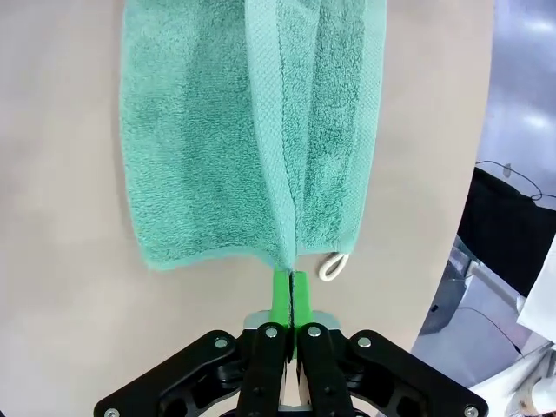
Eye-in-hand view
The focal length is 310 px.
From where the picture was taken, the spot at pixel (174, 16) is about 0.164 metres away.
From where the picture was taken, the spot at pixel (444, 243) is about 0.291 metres away.
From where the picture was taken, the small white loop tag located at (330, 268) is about 0.270 metres away.
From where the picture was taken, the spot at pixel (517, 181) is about 1.481 metres away.
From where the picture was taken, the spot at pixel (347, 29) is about 0.191 metres away.
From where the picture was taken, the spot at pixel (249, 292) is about 0.258 metres away.
